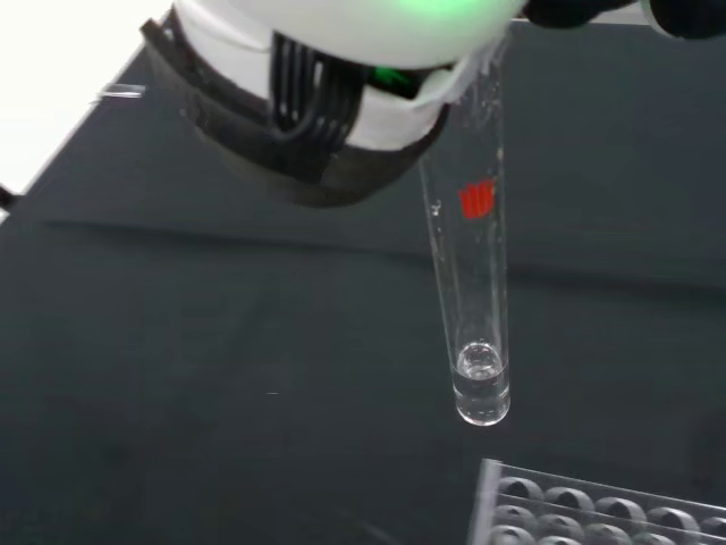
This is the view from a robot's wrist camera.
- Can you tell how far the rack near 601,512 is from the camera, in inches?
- 13.7 in
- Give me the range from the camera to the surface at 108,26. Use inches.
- 32.0 in
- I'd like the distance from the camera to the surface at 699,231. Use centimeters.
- 52.7 cm
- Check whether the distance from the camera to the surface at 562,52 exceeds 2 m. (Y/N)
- N
